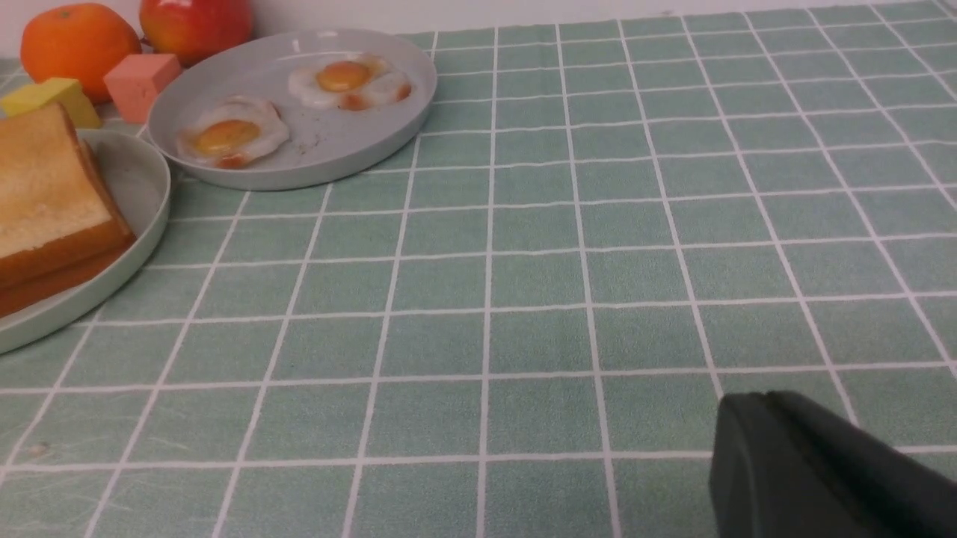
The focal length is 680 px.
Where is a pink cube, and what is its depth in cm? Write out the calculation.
Location: (144, 73)
Opposite edges: (117, 109), (157, 53)
Apparent size = √((157 − 117)² + (109 − 53)²) = 69 px
Real size ≈ 4.7 cm
Distance = focal length × real size / apparent size = 680 × 4.7 / 69 = 46.3 cm
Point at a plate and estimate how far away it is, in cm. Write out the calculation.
Location: (340, 140)
Opposite edges: (149, 133), (435, 87)
Apparent size = √((435 − 149)² + (133 − 87)²) = 290 px
Real size ≈ 18.2 cm
Distance = focal length × real size / apparent size = 680 × 18.2 / 290 = 42.7 cm
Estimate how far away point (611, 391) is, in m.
0.282
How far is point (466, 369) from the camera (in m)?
0.295
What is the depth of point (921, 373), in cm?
27.7
